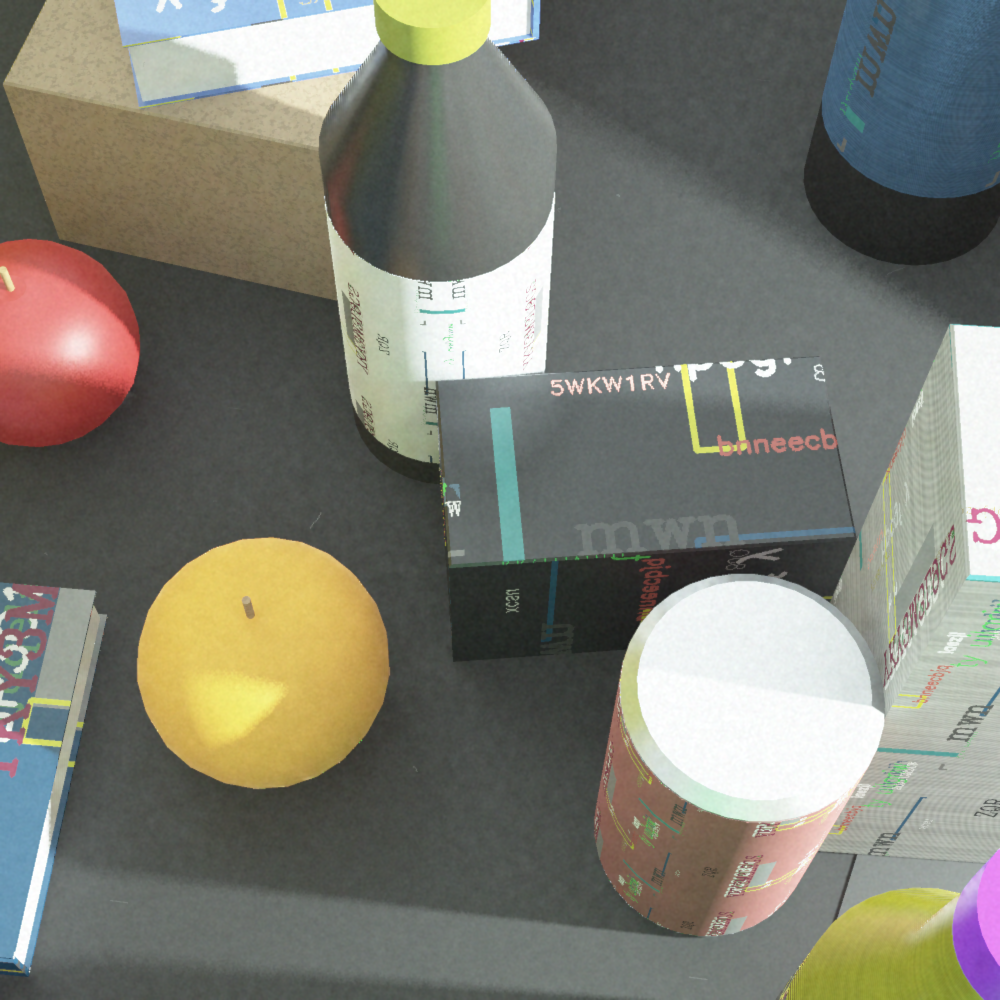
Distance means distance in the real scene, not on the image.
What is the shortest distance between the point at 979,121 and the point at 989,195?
4.8 cm

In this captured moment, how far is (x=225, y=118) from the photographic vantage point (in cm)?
55.0

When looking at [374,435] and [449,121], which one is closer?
[449,121]

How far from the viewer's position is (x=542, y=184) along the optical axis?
470mm

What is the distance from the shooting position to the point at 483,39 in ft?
1.413

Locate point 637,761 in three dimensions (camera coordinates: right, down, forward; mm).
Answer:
(34, 65, 421)

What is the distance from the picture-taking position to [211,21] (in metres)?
0.531

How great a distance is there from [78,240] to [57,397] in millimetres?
104

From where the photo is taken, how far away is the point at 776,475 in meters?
0.505

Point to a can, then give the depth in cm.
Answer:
[732,750], 41.2 cm

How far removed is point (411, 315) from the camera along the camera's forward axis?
1.625 feet

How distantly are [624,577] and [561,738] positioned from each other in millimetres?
66

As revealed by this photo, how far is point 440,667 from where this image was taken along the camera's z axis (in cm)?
55.3

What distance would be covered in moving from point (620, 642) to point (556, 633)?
0.024m

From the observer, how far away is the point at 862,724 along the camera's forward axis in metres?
0.415

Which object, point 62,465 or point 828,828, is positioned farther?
point 62,465

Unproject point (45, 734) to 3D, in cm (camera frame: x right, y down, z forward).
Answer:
(-13.9, 7.2, 52.0)

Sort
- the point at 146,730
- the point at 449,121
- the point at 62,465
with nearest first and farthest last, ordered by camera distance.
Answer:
the point at 449,121
the point at 146,730
the point at 62,465
